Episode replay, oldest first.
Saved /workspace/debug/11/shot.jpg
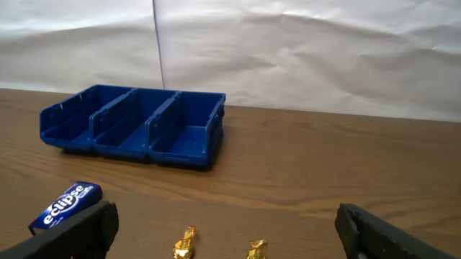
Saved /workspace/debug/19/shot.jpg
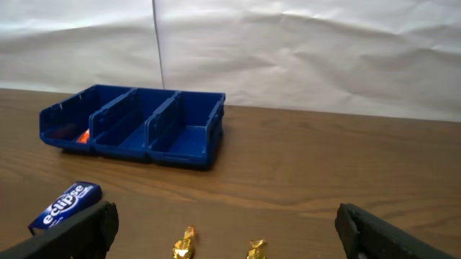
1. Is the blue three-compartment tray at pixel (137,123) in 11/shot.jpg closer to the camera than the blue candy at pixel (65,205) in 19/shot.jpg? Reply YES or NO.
NO
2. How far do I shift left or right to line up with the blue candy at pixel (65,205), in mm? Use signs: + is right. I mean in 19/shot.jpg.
-201
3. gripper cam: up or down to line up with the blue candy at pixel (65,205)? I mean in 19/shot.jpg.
down
